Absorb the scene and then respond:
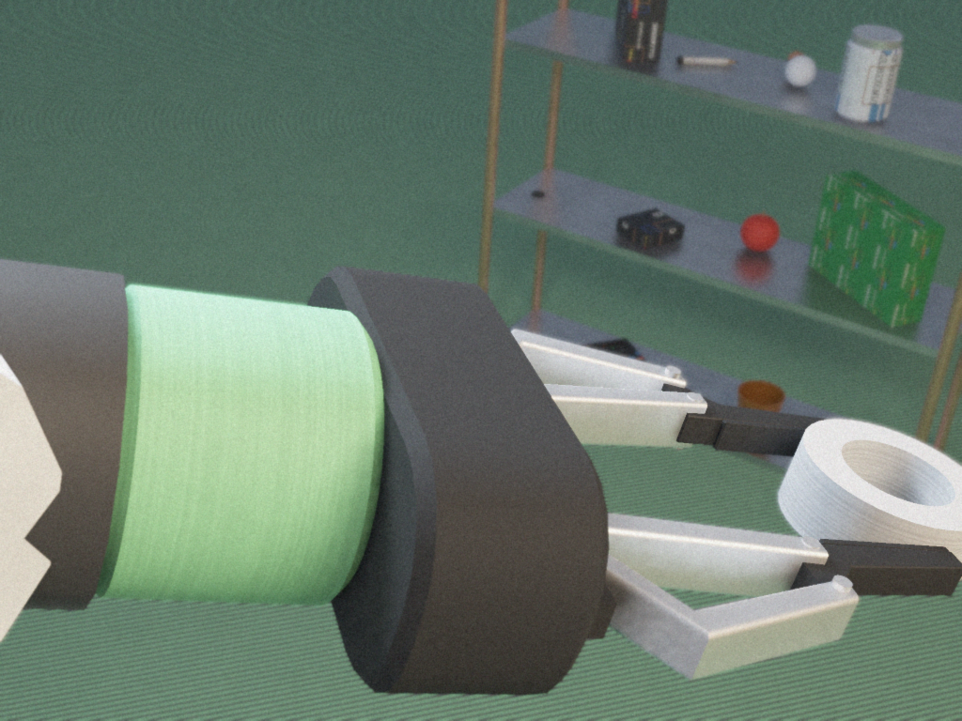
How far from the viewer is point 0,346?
10.03 inches

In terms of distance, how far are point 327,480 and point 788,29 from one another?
423.5 cm

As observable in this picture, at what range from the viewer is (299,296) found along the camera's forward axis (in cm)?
262.4

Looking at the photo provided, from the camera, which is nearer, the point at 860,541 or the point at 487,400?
the point at 487,400

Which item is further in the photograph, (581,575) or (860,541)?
(860,541)

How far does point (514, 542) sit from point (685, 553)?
6.1 cm

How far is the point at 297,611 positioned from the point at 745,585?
1.611 m

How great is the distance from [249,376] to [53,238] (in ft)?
8.658

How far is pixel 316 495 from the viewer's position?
27.6 centimetres

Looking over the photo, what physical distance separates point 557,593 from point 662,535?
0.046m

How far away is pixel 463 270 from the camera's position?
275.2 centimetres

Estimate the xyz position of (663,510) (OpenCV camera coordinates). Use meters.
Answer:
(0.286, 0.234, 2.113)

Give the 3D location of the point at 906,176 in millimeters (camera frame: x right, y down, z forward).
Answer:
(1039, -451, 3305)

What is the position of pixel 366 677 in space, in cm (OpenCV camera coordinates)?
(-2.4, 6.5, 27.9)

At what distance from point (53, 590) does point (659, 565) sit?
0.133 m

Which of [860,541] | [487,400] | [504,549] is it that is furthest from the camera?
[860,541]

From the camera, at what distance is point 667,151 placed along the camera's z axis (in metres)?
3.349

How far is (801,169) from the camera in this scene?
3302mm

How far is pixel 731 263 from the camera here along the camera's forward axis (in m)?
2.170

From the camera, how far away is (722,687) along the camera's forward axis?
1793mm

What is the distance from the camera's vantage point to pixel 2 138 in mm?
3183

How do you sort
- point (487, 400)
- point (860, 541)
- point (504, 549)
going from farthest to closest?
point (860, 541) → point (487, 400) → point (504, 549)

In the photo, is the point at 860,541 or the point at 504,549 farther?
the point at 860,541
